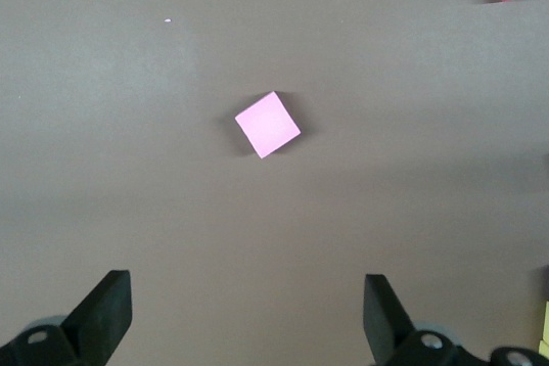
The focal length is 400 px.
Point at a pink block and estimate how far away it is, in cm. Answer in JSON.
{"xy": [268, 124], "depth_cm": 49.4}
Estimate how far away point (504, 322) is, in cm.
59.7
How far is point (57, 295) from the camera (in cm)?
59.3
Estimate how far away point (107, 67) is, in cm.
54.5
